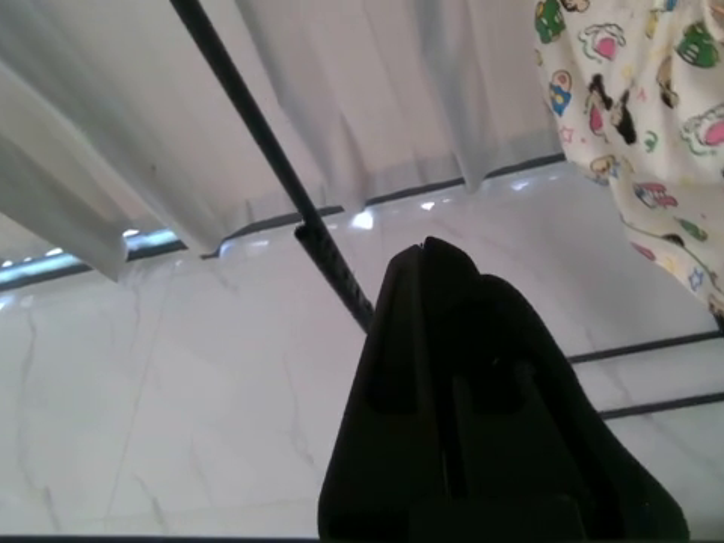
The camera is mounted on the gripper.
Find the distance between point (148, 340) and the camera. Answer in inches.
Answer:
Around 63.8 inches.
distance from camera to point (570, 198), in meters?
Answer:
Close to 1.429 meters.
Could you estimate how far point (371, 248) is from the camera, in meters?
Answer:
About 1.561 meters from the camera.
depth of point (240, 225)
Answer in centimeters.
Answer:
Roughly 173.5 centimeters from the viewpoint.
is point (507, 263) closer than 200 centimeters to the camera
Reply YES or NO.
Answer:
YES
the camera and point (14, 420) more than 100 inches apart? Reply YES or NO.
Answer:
NO
